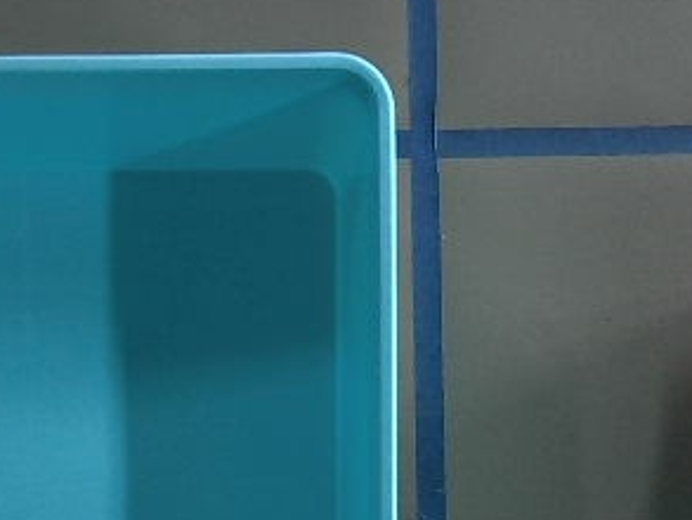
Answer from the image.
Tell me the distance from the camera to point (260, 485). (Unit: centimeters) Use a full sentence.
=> The depth at point (260, 485) is 36.7 centimeters.
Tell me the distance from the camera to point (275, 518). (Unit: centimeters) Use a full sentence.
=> The depth at point (275, 518) is 36.6 centimeters.
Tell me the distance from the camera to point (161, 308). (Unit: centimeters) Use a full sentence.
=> The depth at point (161, 308) is 37.2 centimeters.
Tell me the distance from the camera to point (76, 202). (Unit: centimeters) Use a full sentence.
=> The depth at point (76, 202) is 37.4 centimeters.
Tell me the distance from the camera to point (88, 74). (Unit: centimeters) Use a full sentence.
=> The depth at point (88, 74) is 28.1 centimeters.
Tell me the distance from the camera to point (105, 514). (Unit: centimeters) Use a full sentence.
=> The depth at point (105, 514) is 36.3 centimeters.
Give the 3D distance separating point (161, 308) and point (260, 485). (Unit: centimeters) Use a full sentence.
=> Between point (161, 308) and point (260, 485), the distance is 6.9 centimeters.
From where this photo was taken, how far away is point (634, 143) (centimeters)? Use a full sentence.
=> In this image, the depth of point (634, 143) is roughly 38.9 centimeters.
